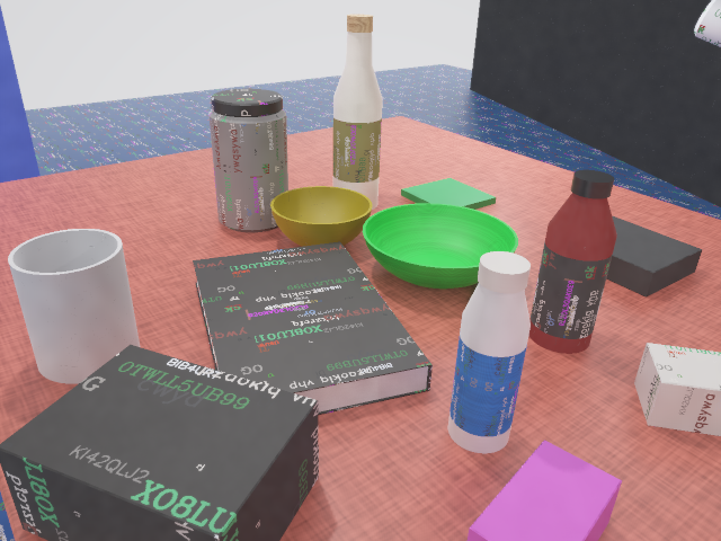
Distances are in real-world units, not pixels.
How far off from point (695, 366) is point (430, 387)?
0.627 ft

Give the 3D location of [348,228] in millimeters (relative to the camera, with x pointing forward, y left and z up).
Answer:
(638, 13, 45)

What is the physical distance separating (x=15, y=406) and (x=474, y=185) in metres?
0.644

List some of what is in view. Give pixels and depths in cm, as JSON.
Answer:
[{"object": "book", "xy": [308, 327], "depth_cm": 49.1}, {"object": "bottle", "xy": [490, 354], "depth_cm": 37.0}, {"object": "bowl", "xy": [321, 211], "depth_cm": 72.5}]

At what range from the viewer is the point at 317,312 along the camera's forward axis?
0.511 meters

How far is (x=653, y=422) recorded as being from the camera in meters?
0.434

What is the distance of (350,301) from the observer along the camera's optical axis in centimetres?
52.9

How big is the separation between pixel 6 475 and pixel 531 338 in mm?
402

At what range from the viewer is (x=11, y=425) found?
419 mm

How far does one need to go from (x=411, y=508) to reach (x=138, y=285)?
36.2 cm

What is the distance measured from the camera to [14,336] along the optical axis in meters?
0.512

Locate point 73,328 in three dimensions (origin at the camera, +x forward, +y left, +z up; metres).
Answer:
(0.438, 0.209, -0.042)

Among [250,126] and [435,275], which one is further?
[250,126]

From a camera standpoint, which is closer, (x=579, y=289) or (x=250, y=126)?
(x=579, y=289)

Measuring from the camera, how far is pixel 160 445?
31.9 centimetres

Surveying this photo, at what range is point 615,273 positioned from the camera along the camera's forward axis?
2.039 ft

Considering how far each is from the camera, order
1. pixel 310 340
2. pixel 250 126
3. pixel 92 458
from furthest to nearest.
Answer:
pixel 250 126
pixel 310 340
pixel 92 458

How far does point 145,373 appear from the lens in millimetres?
372
